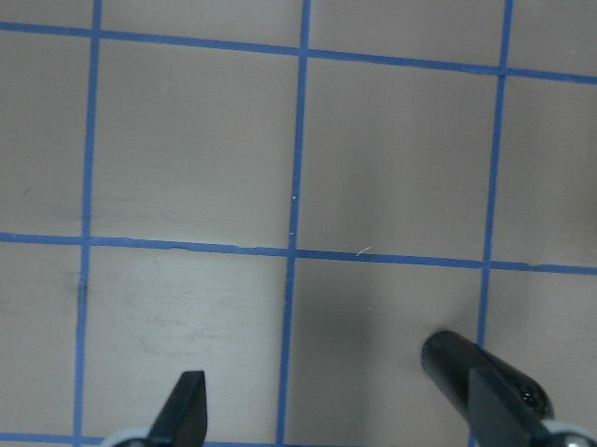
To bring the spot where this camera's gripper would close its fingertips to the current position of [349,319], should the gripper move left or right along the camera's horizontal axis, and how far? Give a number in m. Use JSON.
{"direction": "right", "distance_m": 0.045}

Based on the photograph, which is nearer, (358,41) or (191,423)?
(191,423)

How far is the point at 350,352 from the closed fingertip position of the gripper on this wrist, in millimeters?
383

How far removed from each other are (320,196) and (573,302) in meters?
0.35

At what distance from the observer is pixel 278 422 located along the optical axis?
52.5cm

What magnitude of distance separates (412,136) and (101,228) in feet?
1.26

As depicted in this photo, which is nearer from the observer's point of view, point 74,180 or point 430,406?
point 74,180

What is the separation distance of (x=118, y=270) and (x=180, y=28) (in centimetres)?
29.3

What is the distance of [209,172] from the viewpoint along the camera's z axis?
0.51m

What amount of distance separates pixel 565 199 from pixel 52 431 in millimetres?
684

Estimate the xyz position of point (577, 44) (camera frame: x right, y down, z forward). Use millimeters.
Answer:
(341, -221, 531)

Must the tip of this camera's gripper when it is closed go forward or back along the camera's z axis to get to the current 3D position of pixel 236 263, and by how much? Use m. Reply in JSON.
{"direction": "forward", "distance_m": 0.354}

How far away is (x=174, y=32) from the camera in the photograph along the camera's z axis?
0.50 metres

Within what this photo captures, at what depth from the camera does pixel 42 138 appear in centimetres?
49.6

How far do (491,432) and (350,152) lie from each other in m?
0.42

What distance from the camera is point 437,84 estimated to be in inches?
20.57

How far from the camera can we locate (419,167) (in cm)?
52.5

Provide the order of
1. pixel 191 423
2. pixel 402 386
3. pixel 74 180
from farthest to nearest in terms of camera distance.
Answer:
pixel 402 386, pixel 74 180, pixel 191 423

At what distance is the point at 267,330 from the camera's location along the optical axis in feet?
1.71

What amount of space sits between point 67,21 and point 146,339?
380 mm

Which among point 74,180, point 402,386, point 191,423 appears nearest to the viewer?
point 191,423

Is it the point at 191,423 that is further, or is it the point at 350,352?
the point at 350,352

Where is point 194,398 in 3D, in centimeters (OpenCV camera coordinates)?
(-3.3, 5.4, 13.1)

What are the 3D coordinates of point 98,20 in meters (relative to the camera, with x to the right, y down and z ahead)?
(-0.235, -0.234, 0.496)

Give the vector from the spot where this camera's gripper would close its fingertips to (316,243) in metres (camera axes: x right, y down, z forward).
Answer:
(0.005, -0.033, 0.360)

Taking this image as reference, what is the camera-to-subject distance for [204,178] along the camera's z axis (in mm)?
509

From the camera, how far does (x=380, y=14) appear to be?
0.52 meters
